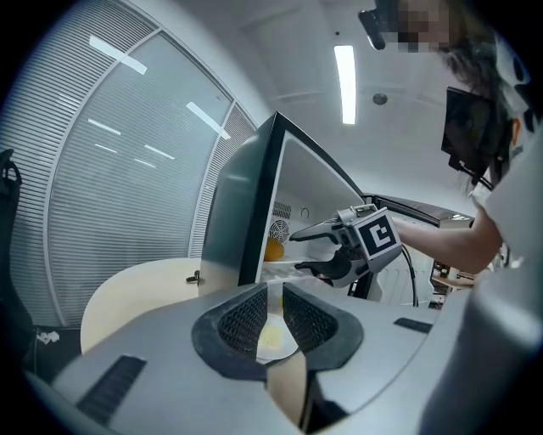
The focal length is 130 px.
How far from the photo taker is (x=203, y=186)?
43.42 inches

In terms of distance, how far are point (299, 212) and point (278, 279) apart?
0.304 m

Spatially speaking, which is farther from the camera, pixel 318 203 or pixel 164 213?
pixel 164 213

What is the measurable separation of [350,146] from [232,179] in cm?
324.4

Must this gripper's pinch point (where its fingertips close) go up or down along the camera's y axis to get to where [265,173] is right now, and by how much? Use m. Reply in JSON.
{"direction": "up", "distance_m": 0.107}

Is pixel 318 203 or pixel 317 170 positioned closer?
pixel 317 170

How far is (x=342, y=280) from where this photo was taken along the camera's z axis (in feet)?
0.663

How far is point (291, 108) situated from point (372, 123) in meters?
1.732

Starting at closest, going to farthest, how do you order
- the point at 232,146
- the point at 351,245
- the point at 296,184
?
the point at 351,245
the point at 296,184
the point at 232,146

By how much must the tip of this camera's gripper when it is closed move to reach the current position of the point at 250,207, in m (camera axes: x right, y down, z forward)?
(-0.033, -0.066, 0.036)

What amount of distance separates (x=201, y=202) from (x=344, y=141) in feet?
10.387

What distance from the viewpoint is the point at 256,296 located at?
89 millimetres

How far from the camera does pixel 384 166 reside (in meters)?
2.073

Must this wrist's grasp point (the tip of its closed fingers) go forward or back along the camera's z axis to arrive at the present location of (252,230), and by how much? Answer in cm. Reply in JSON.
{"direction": "forward", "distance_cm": 3.5}

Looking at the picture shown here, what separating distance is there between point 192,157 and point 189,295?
1.078 meters

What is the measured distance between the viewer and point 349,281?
19.7 cm

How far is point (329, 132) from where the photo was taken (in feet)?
8.425

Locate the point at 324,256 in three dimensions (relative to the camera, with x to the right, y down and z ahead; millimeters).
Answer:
(195, 142, 449)

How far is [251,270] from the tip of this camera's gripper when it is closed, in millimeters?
50

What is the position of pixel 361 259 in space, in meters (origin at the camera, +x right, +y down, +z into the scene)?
(0.148, 0.068, 0.182)

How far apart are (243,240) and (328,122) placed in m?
3.285

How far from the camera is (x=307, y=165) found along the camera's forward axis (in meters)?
0.229

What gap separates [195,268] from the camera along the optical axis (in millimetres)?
613

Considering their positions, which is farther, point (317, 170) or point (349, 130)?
point (349, 130)

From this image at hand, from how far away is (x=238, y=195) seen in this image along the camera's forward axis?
0.188m

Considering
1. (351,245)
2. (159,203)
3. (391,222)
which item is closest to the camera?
(391,222)

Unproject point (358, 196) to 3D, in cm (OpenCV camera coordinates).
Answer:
(25.5, -6.4, 33.5)
